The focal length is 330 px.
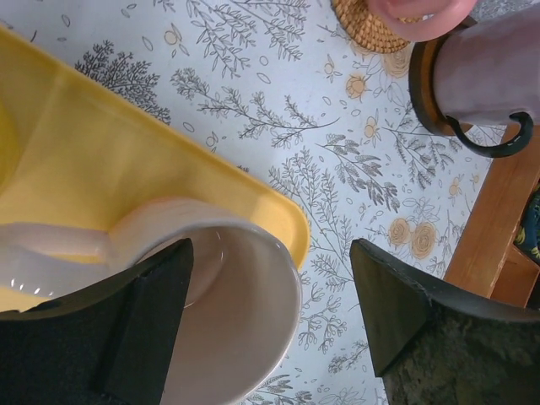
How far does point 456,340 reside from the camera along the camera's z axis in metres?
0.064

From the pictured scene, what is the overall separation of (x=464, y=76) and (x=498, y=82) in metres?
0.027

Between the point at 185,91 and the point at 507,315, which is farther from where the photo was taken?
the point at 185,91

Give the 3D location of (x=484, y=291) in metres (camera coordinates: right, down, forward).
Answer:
(0.213, 0.086, 0.329)

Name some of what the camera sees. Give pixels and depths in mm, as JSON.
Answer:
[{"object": "pale pink cup", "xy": [245, 338], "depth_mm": 176}]

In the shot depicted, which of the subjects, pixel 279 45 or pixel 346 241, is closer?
pixel 279 45

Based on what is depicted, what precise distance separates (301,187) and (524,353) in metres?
0.209

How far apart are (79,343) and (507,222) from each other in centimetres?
39.4

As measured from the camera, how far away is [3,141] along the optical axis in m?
0.152

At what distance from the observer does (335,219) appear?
27.7 cm

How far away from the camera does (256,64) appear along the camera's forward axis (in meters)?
0.222

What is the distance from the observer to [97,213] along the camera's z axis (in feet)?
0.614

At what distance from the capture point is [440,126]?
0.303 meters

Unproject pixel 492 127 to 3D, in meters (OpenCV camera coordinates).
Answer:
(0.247, -0.088, 0.367)

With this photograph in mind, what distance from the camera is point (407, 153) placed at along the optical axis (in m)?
0.306

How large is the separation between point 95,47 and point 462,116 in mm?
282

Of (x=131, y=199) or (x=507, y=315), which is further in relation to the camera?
(x=131, y=199)

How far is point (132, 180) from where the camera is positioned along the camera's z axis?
0.193 metres
